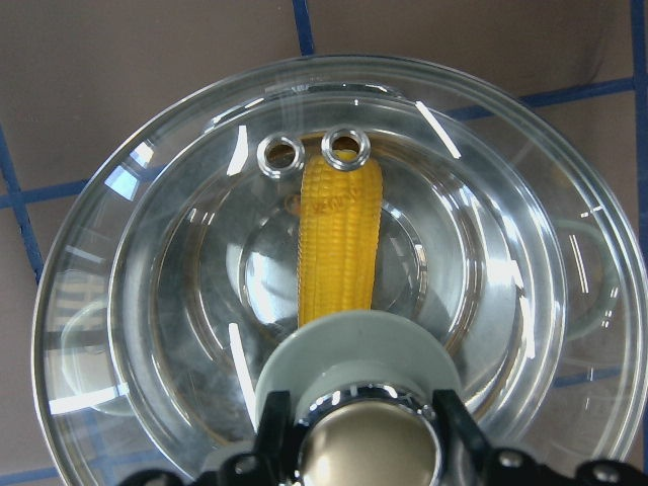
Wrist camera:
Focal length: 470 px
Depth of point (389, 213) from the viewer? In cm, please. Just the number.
31.0

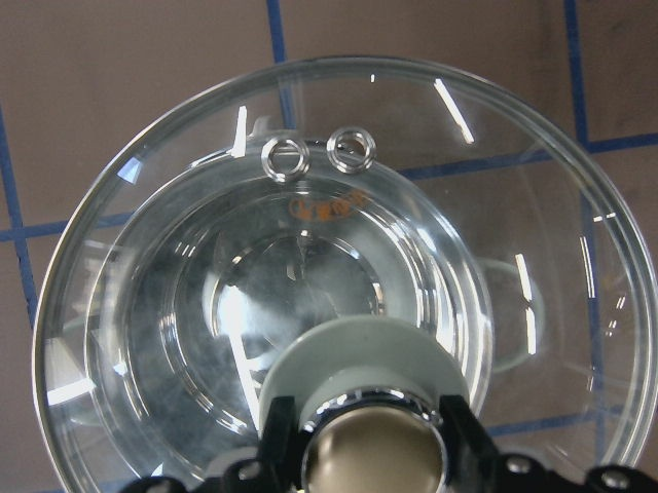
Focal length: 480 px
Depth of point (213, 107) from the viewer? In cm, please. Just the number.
18.5

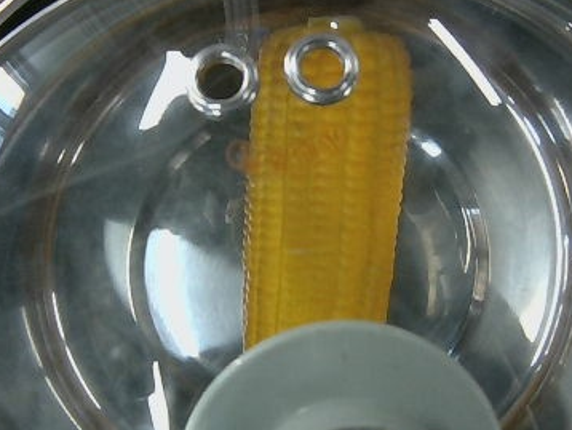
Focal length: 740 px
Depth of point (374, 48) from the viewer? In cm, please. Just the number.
20.9

